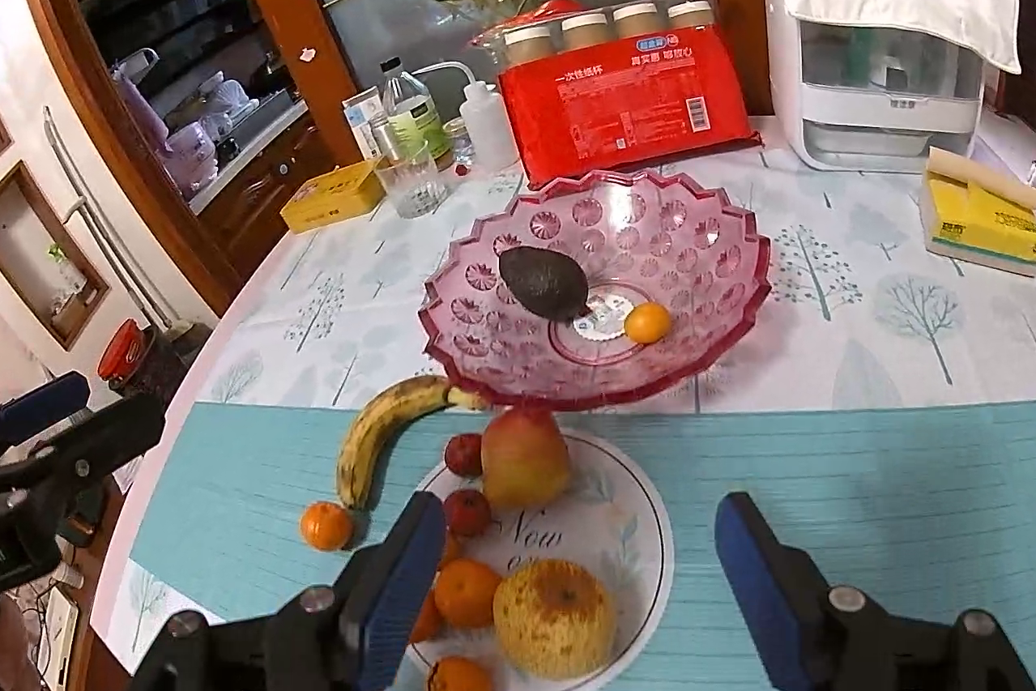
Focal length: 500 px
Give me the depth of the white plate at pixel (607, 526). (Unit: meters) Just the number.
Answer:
0.311
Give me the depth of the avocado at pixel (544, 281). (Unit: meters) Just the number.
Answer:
0.394
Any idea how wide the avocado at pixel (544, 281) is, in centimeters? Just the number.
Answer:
6.8
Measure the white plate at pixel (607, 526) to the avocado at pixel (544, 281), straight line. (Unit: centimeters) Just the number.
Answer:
19.7
